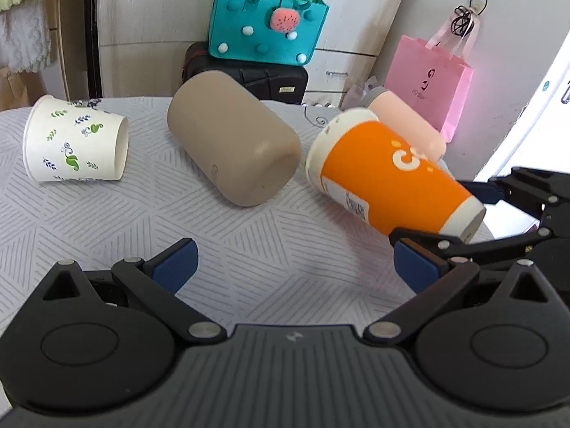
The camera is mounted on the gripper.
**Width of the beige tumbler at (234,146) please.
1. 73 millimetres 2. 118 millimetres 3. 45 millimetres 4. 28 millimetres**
1

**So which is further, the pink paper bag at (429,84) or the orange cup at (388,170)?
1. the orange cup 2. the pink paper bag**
2

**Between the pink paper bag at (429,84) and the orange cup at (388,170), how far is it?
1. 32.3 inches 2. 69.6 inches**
1

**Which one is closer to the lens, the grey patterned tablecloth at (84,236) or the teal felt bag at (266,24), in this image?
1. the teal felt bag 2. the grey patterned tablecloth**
2

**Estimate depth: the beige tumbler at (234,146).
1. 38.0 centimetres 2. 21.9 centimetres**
2

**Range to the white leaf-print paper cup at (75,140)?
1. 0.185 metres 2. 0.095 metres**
1

